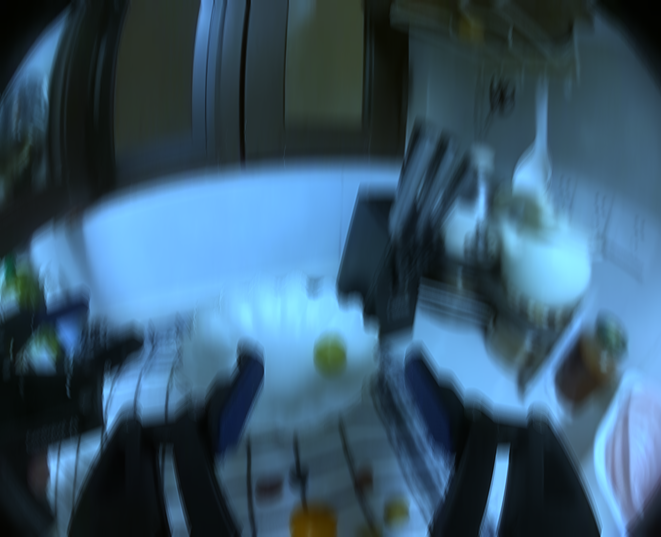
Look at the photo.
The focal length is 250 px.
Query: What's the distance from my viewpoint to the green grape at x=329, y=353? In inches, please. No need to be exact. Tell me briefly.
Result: Somewhere near 13 in.
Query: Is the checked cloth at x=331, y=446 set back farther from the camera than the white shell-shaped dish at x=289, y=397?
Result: No.
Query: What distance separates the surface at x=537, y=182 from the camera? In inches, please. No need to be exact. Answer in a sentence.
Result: I'd estimate 11 in.
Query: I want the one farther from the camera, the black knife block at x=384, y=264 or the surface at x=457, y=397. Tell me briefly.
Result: The black knife block at x=384, y=264, by depth.
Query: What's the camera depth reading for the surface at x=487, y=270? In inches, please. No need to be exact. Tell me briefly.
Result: 15 in.
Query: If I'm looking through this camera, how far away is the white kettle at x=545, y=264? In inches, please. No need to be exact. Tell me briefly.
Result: Around 9 in.
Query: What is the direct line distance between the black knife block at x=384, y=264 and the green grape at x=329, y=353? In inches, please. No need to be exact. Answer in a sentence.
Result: I get 5 in.
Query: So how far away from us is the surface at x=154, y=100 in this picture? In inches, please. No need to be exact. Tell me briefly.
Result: 13 in.
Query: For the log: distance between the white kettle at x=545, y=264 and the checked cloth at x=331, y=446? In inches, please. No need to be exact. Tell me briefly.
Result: About 14 in, straight-line.
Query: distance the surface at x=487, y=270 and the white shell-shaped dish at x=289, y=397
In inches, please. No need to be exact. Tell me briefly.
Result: Just about 14 in.
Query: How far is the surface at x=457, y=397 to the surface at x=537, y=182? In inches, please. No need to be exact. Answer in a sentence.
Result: They're about 16 in apart.
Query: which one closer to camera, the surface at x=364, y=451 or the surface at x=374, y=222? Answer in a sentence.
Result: The surface at x=364, y=451 is closest.
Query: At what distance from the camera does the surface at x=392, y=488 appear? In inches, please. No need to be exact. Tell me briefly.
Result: 8 in or so.
